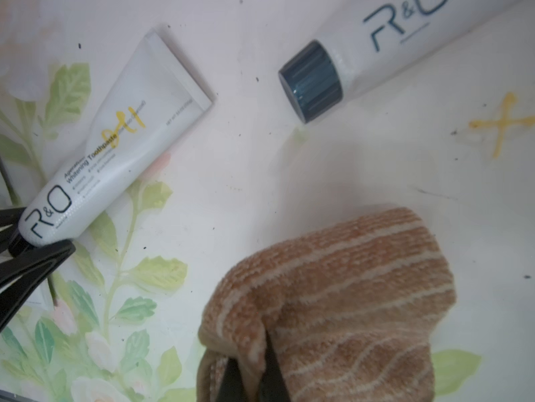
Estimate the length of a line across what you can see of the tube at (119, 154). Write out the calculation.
Actual size ≈ 14.0 cm
Opposite edges: (60, 240), (181, 65)
Size in pixels = √((181 - 60)² + (240 - 65)²) = 213 px
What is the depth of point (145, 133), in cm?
13.8
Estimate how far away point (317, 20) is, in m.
0.112
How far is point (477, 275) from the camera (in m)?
0.124
